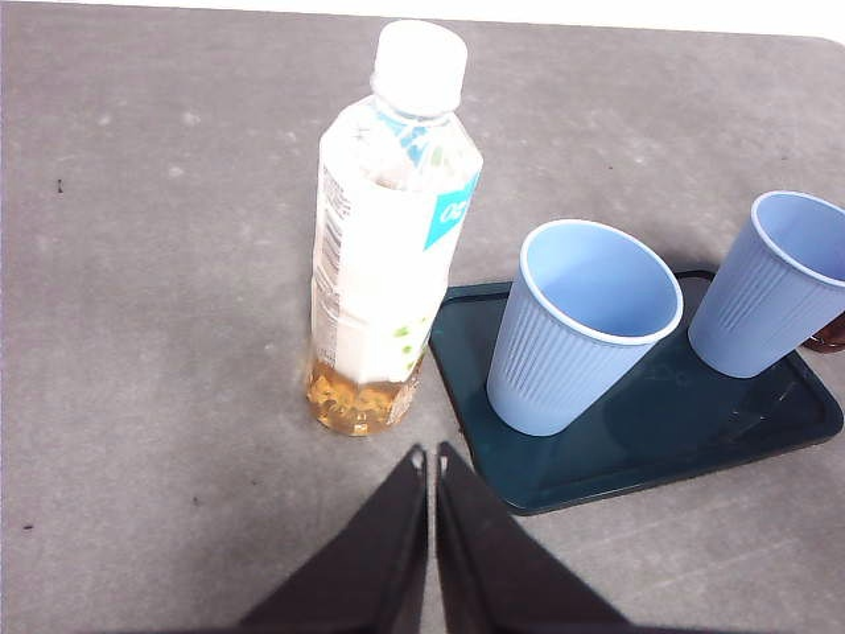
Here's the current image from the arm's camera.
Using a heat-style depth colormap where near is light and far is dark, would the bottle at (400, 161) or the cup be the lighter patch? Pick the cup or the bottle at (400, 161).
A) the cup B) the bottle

B) the bottle

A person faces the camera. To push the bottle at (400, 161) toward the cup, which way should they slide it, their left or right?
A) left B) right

A) left

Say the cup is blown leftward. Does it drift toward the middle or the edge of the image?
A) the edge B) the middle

B) the middle

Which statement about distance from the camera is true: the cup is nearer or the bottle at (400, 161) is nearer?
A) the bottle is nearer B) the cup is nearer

A) the bottle is nearer

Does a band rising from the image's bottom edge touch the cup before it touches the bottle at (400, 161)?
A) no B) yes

B) yes

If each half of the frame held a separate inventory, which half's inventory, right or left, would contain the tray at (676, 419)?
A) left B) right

B) right

